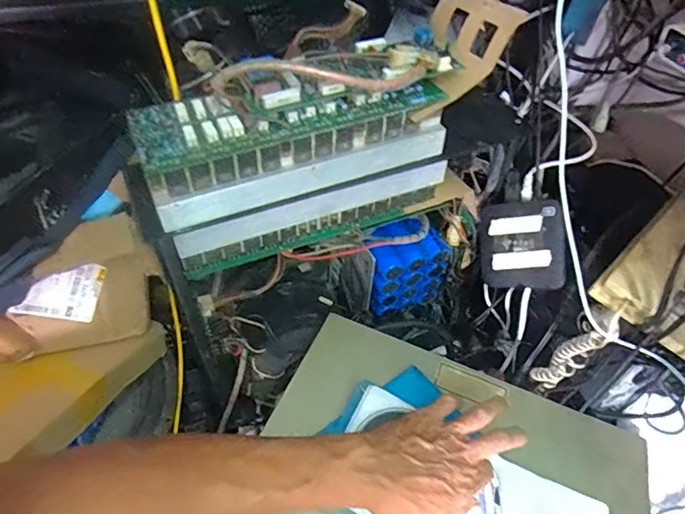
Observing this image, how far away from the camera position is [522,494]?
23.09 inches

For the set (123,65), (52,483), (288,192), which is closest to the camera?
(52,483)

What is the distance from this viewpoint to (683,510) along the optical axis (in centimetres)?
58.7

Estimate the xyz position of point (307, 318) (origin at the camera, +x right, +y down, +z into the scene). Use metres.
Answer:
(-0.051, 0.090, 0.725)

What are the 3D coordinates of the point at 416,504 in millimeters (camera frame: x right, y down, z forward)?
(62, 208, 416)

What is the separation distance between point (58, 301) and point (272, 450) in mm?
329

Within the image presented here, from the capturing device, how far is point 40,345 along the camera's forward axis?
57.1 centimetres

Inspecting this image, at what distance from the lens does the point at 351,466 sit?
0.41 m

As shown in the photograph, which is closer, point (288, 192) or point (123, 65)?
point (288, 192)

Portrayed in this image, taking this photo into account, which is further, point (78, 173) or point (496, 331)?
point (496, 331)

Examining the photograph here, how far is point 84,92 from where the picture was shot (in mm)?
660

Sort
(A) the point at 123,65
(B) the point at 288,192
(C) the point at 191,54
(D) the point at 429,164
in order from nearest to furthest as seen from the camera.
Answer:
(C) the point at 191,54, (B) the point at 288,192, (D) the point at 429,164, (A) the point at 123,65

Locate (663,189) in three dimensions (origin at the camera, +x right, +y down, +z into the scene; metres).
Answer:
(0.347, -0.073, 0.536)

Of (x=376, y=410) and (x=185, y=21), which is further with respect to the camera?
(x=185, y=21)

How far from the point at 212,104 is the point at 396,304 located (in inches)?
15.47

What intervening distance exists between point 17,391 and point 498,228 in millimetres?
583

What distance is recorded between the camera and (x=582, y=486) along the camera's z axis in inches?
21.09

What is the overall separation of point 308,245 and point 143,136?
223mm

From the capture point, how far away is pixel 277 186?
1.671ft

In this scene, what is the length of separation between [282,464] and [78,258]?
0.998 ft

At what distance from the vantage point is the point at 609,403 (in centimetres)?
61.6

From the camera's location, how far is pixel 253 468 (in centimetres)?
37.7

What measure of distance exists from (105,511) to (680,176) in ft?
2.00
